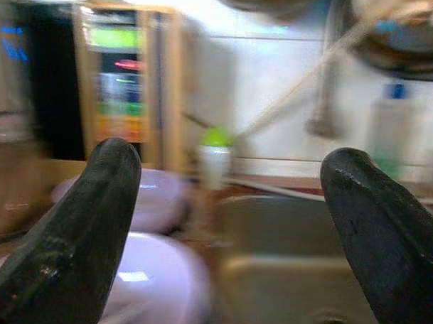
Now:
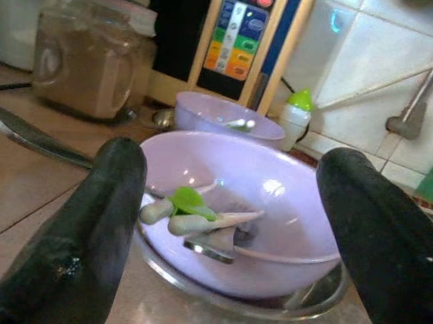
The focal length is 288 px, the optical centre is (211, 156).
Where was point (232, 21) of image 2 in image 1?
[106, 92]
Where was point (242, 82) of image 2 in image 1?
[141, 143]
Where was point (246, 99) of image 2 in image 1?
[150, 159]
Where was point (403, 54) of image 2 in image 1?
[294, 62]
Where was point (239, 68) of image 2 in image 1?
[132, 132]
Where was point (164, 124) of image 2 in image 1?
hidden
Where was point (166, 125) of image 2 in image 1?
hidden
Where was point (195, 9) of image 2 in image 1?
[68, 92]
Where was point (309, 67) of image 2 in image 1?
[215, 101]
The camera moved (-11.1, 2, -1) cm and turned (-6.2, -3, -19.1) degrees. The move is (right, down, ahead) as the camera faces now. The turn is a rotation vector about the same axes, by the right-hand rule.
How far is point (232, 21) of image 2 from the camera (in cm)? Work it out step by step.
Match in image 1: (106, 92)
Lens distortion: small
Without the rotation = (106, 92) rotated by (6.2, 3, 19.1) degrees = (151, 31)
Shift in x = 151 − 232 = -81 px
Pixels from centre = 151 − 211 = -60 px
Depth = (focal length × move right − pixels from centre × move ahead) / shift = (288 × (-11.1) − (-60) × (-1)) / (-81) = (-3196.8 − 60) / (-81) = -3256.8 / (-81) = 40.2 cm
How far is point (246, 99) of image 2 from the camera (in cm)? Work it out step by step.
Match in image 1: (150, 159)
Lens distortion: small
Without the rotation = (150, 159) rotated by (6.2, 3, 19.1) degrees = (172, 111)
Shift in x = 172 − 246 = -74 px
Pixels from centre = 172 − 211 = -39 px
Depth = (focal length × move right − pixels from centre × move ahead) / shift = (288 × (-11.1) − (-39) × (-1)) / (-74) = (-3196.8 − 39) / (-74) = -3235.8 / (-74) = 43.7 cm
